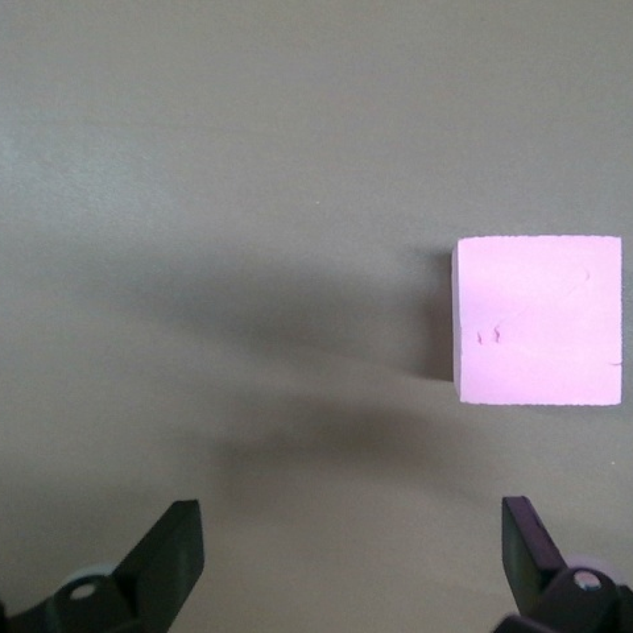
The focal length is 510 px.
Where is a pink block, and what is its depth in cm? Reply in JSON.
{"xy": [537, 297], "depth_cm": 18.8}
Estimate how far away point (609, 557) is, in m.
0.246
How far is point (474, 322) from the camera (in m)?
0.190
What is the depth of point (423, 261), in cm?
24.9
